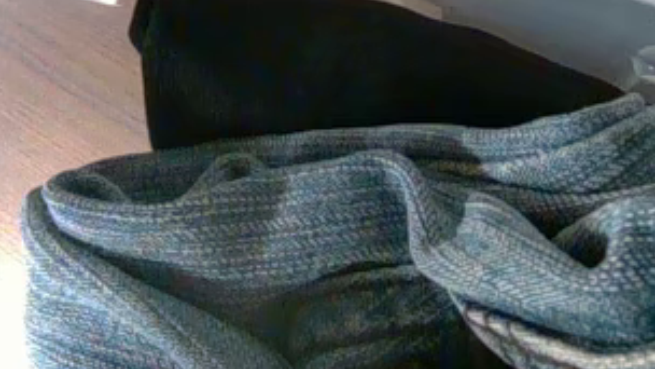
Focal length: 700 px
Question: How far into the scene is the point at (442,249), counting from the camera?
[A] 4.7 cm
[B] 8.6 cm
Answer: B

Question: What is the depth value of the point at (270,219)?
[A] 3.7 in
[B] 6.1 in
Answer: A

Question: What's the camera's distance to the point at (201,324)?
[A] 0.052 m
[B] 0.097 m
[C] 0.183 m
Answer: B

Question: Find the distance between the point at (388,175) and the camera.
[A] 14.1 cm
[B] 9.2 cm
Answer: B

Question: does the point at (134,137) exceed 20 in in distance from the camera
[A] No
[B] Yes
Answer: A

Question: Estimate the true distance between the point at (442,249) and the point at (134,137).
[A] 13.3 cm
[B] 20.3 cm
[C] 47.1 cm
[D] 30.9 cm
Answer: B

